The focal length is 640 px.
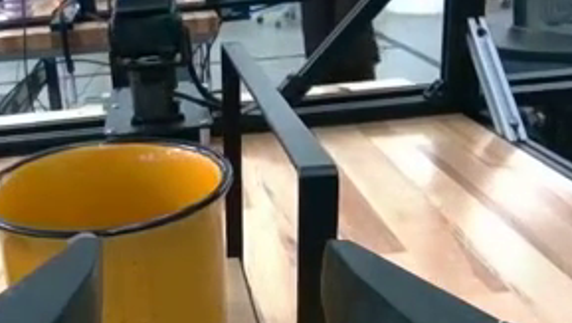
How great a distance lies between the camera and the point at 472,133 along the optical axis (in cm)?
73.6

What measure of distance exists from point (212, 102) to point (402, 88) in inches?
10.00

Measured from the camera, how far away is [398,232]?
51.6 centimetres

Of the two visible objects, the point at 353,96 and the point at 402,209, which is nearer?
the point at 402,209

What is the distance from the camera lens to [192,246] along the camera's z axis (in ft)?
0.90

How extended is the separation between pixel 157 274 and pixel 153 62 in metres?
0.48

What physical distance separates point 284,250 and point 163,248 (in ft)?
0.69

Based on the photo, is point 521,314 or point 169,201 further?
point 521,314

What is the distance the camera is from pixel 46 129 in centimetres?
80.4

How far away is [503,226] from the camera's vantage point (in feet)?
1.71

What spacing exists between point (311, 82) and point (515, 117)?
0.22 metres

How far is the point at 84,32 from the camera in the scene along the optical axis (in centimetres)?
172.6

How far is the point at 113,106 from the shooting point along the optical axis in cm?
75.4

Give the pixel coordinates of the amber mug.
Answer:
(107, 264)

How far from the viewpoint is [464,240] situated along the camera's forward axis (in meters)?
0.50

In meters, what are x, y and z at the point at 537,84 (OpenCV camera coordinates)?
(0.305, -0.096, 0.863)

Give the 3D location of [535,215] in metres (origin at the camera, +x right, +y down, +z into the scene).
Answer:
(0.189, 0.041, 0.539)

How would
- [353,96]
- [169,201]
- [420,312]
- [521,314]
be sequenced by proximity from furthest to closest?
[353,96], [521,314], [169,201], [420,312]
